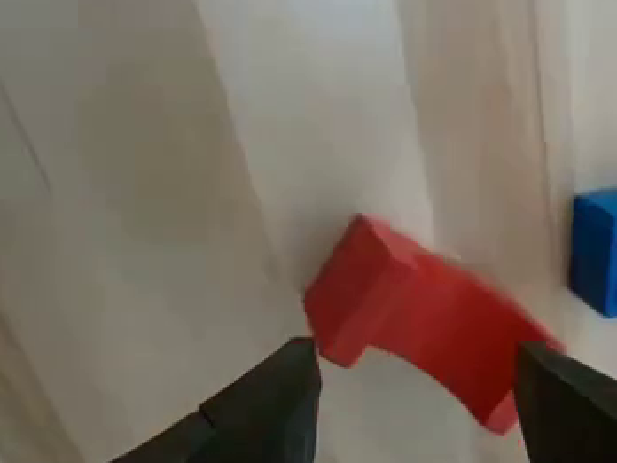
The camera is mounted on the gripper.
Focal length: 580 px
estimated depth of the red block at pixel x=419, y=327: 5in
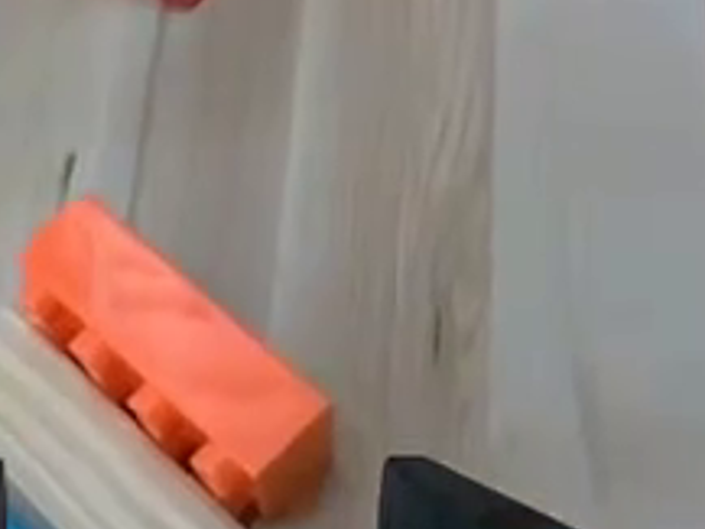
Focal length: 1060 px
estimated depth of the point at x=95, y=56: 10in
